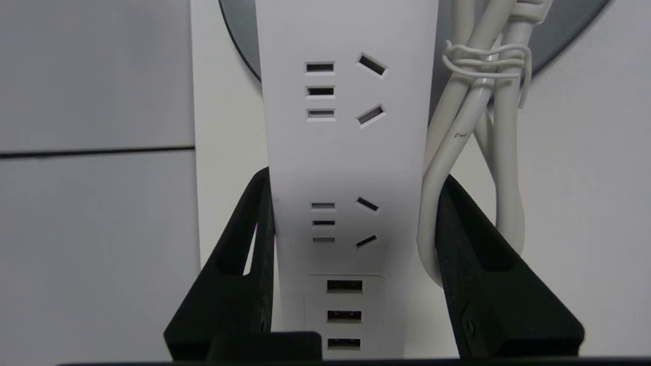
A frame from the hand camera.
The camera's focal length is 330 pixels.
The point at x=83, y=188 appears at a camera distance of 20.6 centimetres.
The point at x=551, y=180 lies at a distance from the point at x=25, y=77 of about 28.8 centimetres.
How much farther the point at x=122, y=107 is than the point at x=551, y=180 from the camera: 4.5 centimetres.
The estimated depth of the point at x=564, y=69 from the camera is 16.4 centimetres.
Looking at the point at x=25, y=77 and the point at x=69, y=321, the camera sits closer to the point at x=25, y=77.
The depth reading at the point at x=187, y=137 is 27.0 centimetres.
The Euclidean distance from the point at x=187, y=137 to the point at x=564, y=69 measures 25.8 centimetres.
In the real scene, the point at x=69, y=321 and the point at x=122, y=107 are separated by 14.4 centimetres, point to point.
